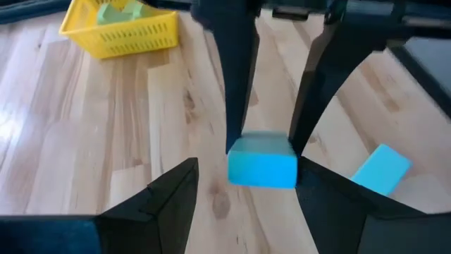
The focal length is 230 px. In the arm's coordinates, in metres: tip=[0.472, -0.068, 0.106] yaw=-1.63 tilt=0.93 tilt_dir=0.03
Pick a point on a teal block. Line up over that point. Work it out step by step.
Teal block: pixel (262, 155)
Spot straight below the gripper: (248, 169)
Offset right in the picture: about 0.007 m
Offset up in the picture: about -0.001 m
Picture right, in the arm's axes = (cos(yaw), sin(yaw)) = (cos(-1.63), sin(-1.63)) = (-0.059, -0.998)
Picture up, in the arm's axes = (-sin(yaw), cos(yaw)) = (0.998, -0.059)
Move = offset right * picture right + offset up * picture up = 0.007 * (-0.059, -0.998) + (-0.001) * (0.998, -0.059) = (-0.001, -0.007) m
New position = tip + move = (0.472, -0.068) + (-0.001, -0.007) = (0.471, -0.075) m
Distance to move = sqrt((-0.001)^2 + (-0.007)^2) = 0.007 m
Lined up to begin with (within 0.02 m)? 0.007 < 0.02, so yes
